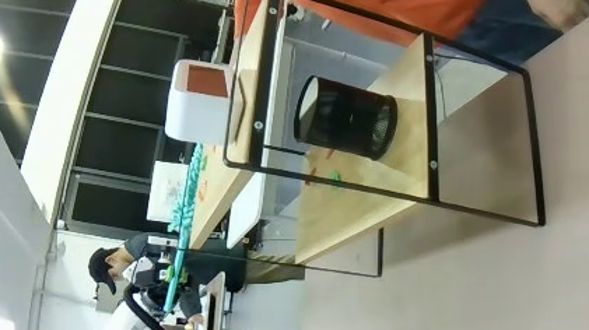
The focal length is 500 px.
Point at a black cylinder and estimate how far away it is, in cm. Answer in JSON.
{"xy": [344, 118], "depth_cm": 56.2}
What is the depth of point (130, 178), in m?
5.621
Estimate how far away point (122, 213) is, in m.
5.553
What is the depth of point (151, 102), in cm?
579.5
